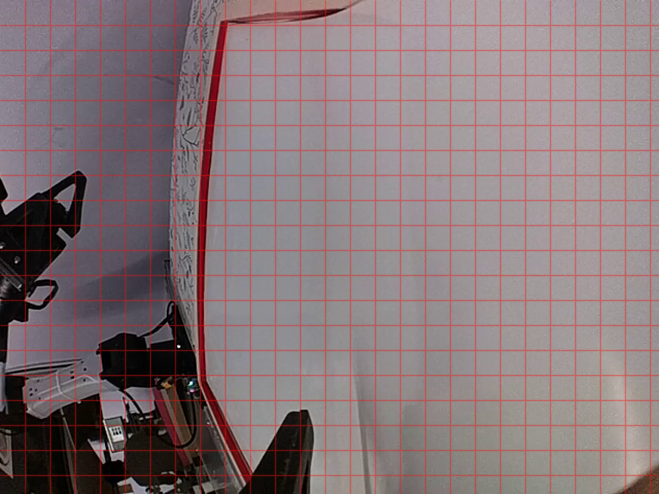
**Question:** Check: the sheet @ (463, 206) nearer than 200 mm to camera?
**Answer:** yes

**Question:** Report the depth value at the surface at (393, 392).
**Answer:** 136 mm

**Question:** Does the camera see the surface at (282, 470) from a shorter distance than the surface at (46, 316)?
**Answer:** yes

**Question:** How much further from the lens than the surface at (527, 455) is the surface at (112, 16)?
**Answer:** 299 mm

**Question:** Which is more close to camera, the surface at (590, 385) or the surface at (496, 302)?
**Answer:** the surface at (590, 385)

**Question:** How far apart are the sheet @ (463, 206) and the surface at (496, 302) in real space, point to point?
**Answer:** 30 mm

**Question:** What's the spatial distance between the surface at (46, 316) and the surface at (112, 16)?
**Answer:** 608 mm

